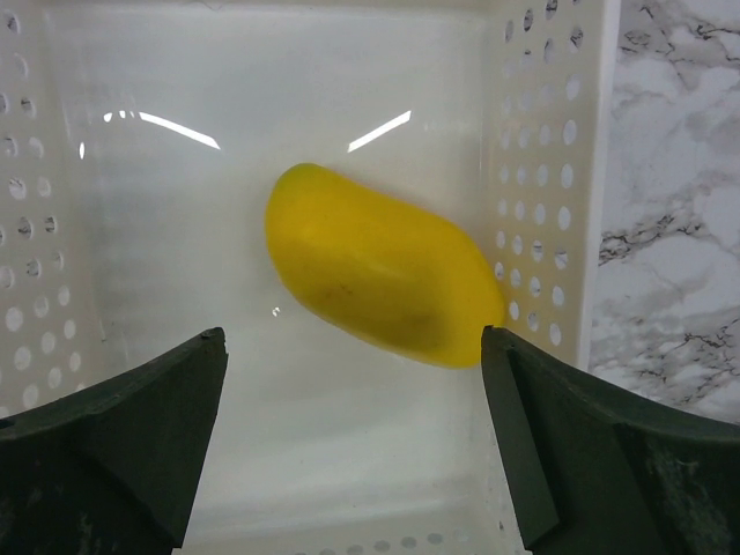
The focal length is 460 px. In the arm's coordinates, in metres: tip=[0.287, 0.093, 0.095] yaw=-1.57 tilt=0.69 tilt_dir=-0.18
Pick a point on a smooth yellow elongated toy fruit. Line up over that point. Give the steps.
Smooth yellow elongated toy fruit: pixel (376, 265)
Where the gripper would land: (348, 314)
Offset right in the picture ~ 0.011 m
Offset up in the picture ~ 0.020 m
Picture right, in the arm's axes = (cos(yaw), sin(yaw)) = (cos(-1.57), sin(-1.57)) = (0.001, -1.000)
Picture up, in the arm's axes = (-sin(yaw), cos(yaw)) = (1.000, 0.001)
Move = offset right * picture right + offset up * picture up = 0.011 * (0.001, -1.000) + 0.020 * (1.000, 0.001) = (0.020, -0.011) m
Target = tip + move = (0.287, 0.093) + (0.020, -0.011) = (0.307, 0.082) m
Length of the move = sqrt(0.020**2 + (-0.011)**2) = 0.023 m
Already lined up (within 0.02 m)? 0.023 >= 0.02, so no
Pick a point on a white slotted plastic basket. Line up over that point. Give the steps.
White slotted plastic basket: pixel (155, 116)
Where the gripper would land: (348, 314)
Offset right in the picture ~ -0.079 m
Offset up in the picture ~ 0.082 m
Picture right, in the arm's axes = (cos(yaw), sin(yaw)) = (cos(-1.57), sin(-1.57)) = (0.001, -1.000)
Picture up, in the arm's axes = (-sin(yaw), cos(yaw)) = (1.000, 0.001)
Move = offset right * picture right + offset up * picture up = -0.079 * (0.001, -1.000) + 0.082 * (1.000, 0.001) = (0.082, 0.079) m
Target = tip + move = (0.287, 0.093) + (0.082, 0.079) = (0.369, 0.172) m
Length of the move = sqrt(0.082**2 + 0.079**2) = 0.114 m
Already lined up (within 0.02 m)? 0.114 >= 0.02, so no
